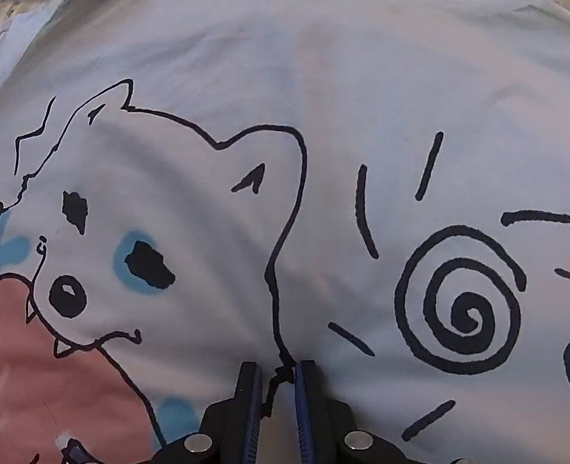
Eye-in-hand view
Q1. the camera and the spot at pixel (x=483, y=103) less than 7 centimetres apart?
(a) Yes
(b) No
A1. b

Q2. Farther one, the spot at pixel (x=173, y=148) or the spot at pixel (x=436, y=333)?
(a) the spot at pixel (x=436, y=333)
(b) the spot at pixel (x=173, y=148)
A2. b

Q3. how far away is the spot at pixel (x=365, y=49) from the camera in this shot
(a) 29 centimetres
(b) 14 centimetres
A3. b

Q4. Find the distance between the spot at pixel (x=78, y=279) and the camera.
(a) 18 centimetres
(b) 13 centimetres
A4. b

Q5. Which of these two is further from the camera: the spot at pixel (x=224, y=200), the spot at pixel (x=275, y=419)?
(a) the spot at pixel (x=224, y=200)
(b) the spot at pixel (x=275, y=419)
A5. a

Q6. Work out how far the spot at pixel (x=78, y=279) is from the spot at pixel (x=224, y=200).
(a) 7 centimetres
(b) 4 centimetres
A6. a

Q7. Find the distance between the spot at pixel (x=483, y=103) and the spot at pixel (x=173, y=148).
(a) 13 centimetres
(b) 25 centimetres
A7. a

